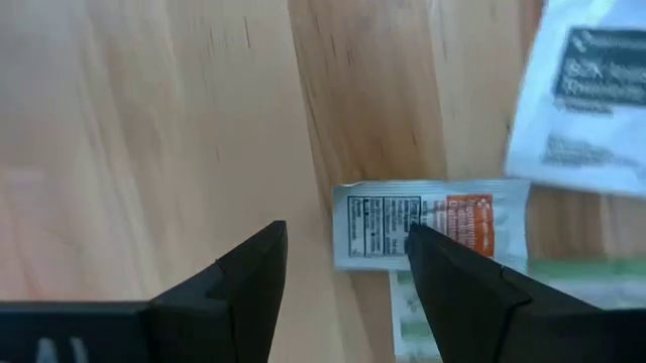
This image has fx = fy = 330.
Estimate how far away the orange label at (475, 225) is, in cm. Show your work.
Real size ≈ 1.4 cm
Edge pixels: (446, 225), (493, 225)
Apparent size = 493 − 446 = 47 px
Distance = focal length × real size / apparent size = 330 × 1.4 / 47 = 9.8 cm
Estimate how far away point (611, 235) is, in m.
0.10
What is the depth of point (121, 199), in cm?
12.5
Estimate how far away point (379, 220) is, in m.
0.11
